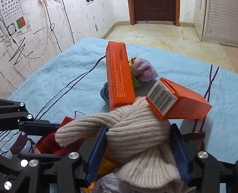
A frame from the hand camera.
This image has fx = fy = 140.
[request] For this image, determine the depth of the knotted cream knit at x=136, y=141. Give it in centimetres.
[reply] 10.1 centimetres or so.
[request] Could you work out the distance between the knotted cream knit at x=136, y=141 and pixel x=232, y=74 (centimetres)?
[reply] The distance is about 21.9 centimetres.
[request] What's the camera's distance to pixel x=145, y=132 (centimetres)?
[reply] Pixel x=145, y=132 sits about 10.0 centimetres away.
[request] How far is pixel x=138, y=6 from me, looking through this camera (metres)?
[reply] I'd say 2.137 metres.
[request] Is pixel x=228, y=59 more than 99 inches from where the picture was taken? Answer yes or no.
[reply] no
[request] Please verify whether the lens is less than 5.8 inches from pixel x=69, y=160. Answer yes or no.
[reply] yes
